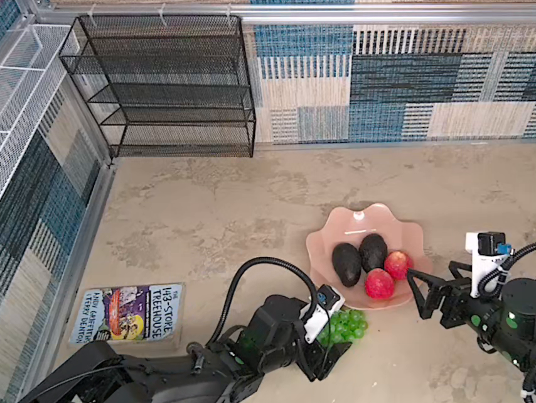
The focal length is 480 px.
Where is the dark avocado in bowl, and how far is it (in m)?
(373, 248), 0.970 m
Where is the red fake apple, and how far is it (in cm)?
(379, 285), 90.7 cm
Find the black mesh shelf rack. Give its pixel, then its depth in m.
(157, 86), 1.129 m
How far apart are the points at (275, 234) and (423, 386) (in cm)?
43.6
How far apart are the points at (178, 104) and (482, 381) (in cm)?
90.6
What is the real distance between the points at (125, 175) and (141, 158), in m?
0.061
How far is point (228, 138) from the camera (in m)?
1.256
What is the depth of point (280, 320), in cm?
67.8
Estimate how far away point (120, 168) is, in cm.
120.2
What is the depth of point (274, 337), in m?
0.689
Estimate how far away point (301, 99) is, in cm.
117.2
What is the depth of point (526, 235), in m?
1.056
